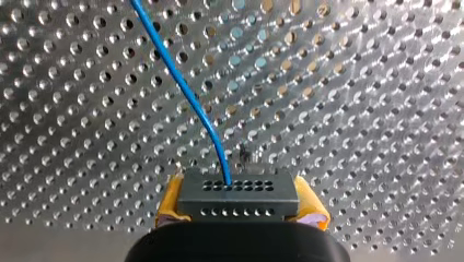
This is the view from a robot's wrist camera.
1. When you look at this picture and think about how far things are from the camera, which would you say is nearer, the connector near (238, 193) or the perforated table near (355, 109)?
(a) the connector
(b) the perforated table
a
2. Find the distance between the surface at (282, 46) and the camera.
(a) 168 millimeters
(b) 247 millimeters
b
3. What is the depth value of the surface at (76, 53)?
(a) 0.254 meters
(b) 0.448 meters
a
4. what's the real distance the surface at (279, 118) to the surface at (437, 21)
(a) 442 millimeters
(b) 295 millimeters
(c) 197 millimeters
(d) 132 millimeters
d
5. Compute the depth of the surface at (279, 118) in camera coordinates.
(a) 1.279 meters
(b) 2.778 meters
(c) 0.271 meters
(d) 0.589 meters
c
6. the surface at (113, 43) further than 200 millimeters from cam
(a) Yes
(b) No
a
